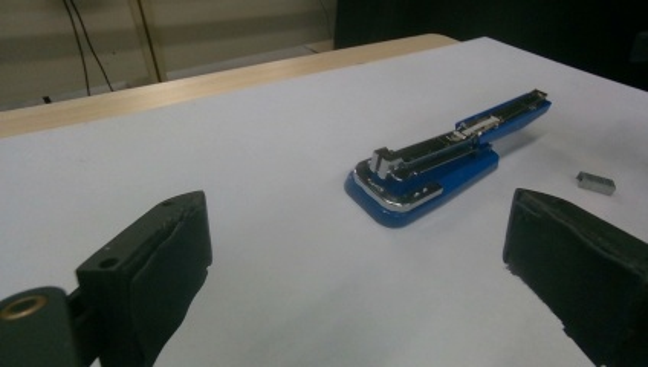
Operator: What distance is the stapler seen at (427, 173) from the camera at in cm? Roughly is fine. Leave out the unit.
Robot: 24
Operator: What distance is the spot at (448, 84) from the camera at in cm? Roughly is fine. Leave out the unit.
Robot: 40
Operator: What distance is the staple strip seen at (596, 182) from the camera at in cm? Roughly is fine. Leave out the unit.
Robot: 26
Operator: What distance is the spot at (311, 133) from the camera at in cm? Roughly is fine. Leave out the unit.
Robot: 30
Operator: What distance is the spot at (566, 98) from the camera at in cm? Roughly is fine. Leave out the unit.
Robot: 40
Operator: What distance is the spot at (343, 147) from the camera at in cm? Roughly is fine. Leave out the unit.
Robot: 29
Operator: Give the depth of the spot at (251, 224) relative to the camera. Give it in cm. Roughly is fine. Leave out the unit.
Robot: 21
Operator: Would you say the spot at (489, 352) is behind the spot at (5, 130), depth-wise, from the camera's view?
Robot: no
